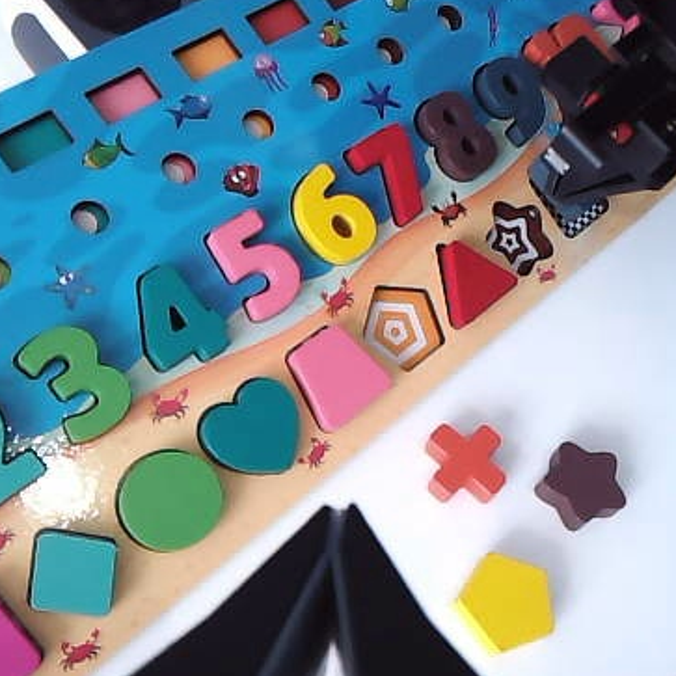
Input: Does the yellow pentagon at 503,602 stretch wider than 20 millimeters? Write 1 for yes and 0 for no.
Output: 1
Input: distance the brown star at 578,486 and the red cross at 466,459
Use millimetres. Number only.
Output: 44
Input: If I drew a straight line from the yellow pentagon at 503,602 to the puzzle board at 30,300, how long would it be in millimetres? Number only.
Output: 194
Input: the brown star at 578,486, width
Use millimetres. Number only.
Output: 32
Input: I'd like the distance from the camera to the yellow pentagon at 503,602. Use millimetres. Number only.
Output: 300
